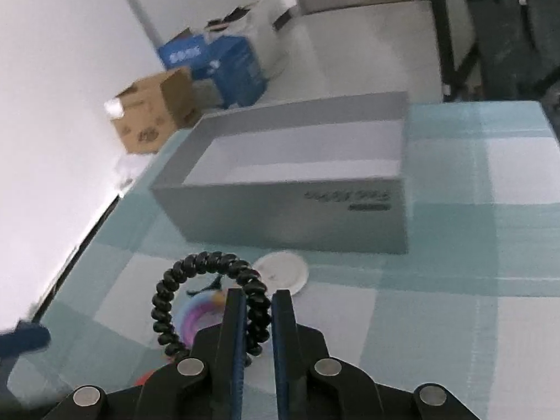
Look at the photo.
* **the grey box tip-to-tip length (m):** 0.19
* **lens-to-grey box distance (m):** 0.21
* **the white round disc distance from lens (m):** 0.23
